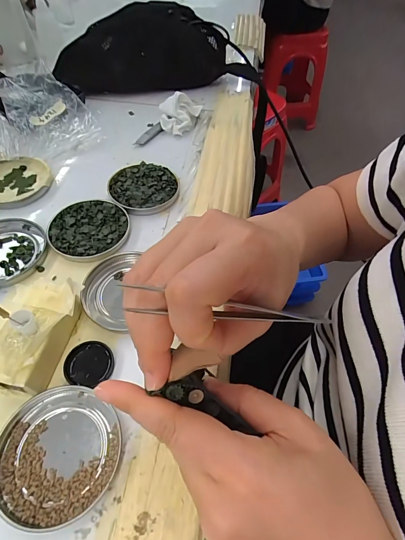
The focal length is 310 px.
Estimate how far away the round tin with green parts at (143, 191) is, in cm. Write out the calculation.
Endpoints: (107, 188), (179, 188)
True size ≈ 8.2 cm
Apparent size = 179 − 107 = 72 px
Distance = focal length × true size / apparent size = 310 × 8.2 / 72 = 35.3 cm
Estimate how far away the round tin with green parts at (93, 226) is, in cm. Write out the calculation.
Endpoints: (47, 230), (129, 230)
True size ≈ 8.4 cm
Apparent size = 129 − 47 = 82 px
Distance = focal length × true size / apparent size = 310 × 8.4 / 82 = 31.8 cm
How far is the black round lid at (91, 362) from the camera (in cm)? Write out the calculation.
Endpoints: (63, 365), (114, 365)
True size ≈ 3.9 cm
Apparent size = 114 − 63 = 51 px
Distance = focal length × true size / apparent size = 310 × 3.9 / 51 = 23.7 cm
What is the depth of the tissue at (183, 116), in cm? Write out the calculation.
Endpoints: (188, 96), (164, 131)
True size ≈ 5.7 cm
Apparent size = √((188 − 164)² + (131 − 96)²) = 42 px
Distance = focal length × true size / apparent size = 310 × 5.7 / 42 = 42.1 cm
